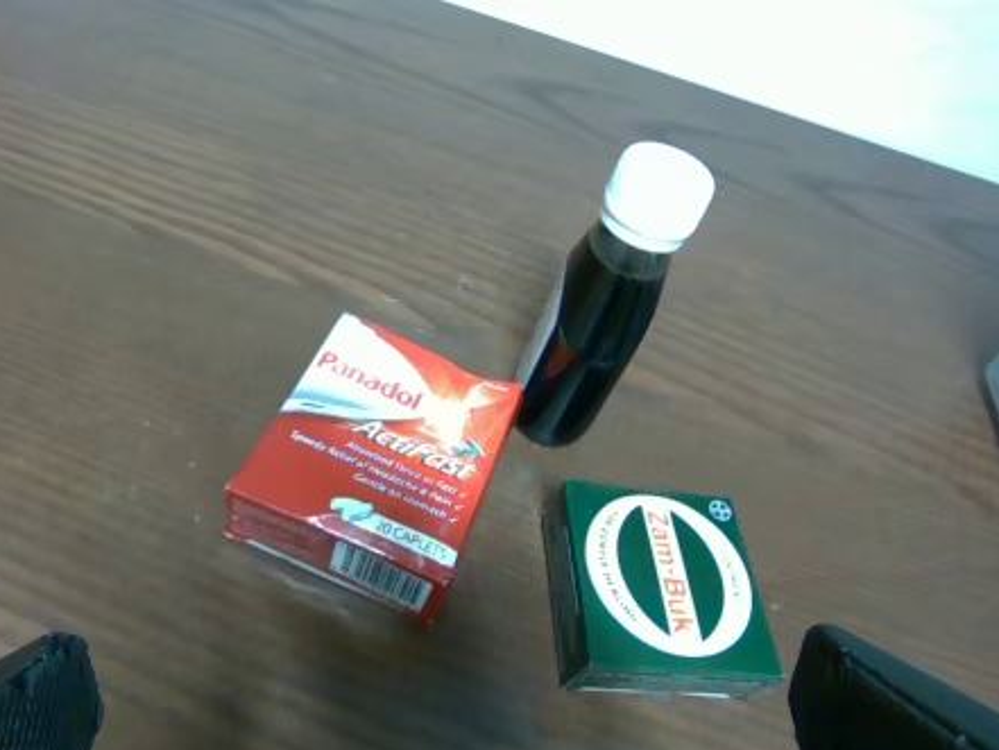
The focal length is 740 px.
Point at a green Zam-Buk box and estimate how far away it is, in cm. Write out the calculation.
Location: (660, 621)
Edges: (551, 587), (757, 587)
Size in the image = 757 − 551 = 206 px
Real size ≈ 6.6 cm
Distance from the camera = focal length × real size / size in the image = 740 × 6.6 / 206 = 23.7 cm
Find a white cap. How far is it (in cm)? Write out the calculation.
Location: (660, 184)
Edges: (632, 245), (679, 150)
Size in the image = √((679 − 632)² + (245 − 150)²) = 106 px
Real size ≈ 3.4 cm
Distance from the camera = focal length × real size / size in the image = 740 × 3.4 / 106 = 23.7 cm
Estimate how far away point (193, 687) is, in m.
0.206
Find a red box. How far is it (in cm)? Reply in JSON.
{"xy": [359, 486], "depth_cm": 22.3}
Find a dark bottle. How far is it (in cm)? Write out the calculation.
Location: (599, 309)
Edges: (536, 439), (676, 150)
Size in the image = √((676 − 536)² + (439 − 150)²) = 321 px
Real size ≈ 11.4 cm
Distance from the camera = focal length × real size / size in the image = 740 × 11.4 / 321 = 26.3 cm
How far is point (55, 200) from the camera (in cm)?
31.9
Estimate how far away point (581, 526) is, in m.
0.237
